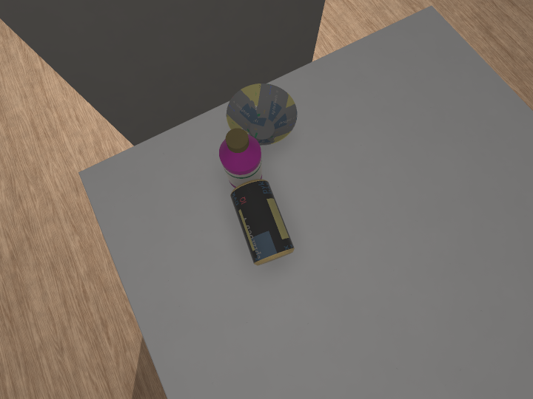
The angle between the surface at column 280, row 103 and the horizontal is 54°.
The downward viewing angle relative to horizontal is 74°.
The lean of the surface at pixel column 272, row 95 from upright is 35°.
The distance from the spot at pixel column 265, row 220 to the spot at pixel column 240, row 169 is 8 cm.
